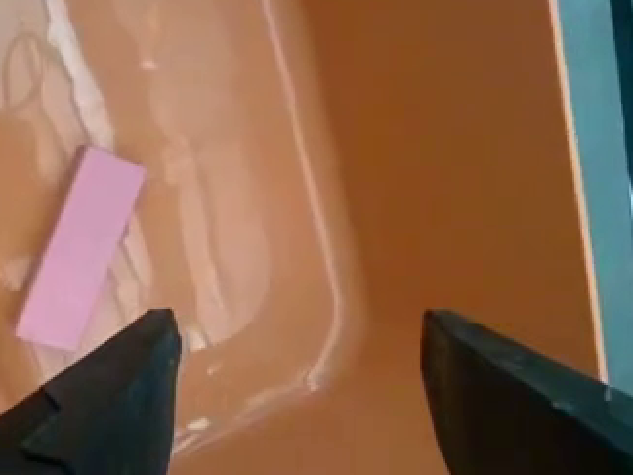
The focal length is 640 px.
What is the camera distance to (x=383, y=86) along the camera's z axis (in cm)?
24.7

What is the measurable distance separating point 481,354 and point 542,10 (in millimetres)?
129

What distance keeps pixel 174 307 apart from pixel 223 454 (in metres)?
0.06

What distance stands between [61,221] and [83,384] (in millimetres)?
164

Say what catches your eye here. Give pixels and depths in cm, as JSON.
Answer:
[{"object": "pink bar", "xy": [81, 251], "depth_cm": 22.8}]

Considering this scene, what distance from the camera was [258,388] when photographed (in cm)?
28.6

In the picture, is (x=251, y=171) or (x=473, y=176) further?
(x=251, y=171)

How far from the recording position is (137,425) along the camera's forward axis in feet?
0.26

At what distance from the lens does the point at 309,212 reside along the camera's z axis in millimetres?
289

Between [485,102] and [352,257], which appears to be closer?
[485,102]

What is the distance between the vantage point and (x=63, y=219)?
0.732 feet

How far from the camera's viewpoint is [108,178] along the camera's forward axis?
229 mm

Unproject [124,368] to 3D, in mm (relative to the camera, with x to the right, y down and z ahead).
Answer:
(-25, 17, 79)

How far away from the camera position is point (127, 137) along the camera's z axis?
24.6 cm

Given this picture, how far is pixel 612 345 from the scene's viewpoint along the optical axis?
5.796ft

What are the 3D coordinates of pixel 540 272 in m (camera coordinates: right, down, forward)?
(0.071, 0.011, 0.217)

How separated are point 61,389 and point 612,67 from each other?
1.78 m

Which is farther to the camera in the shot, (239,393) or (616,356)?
(616,356)
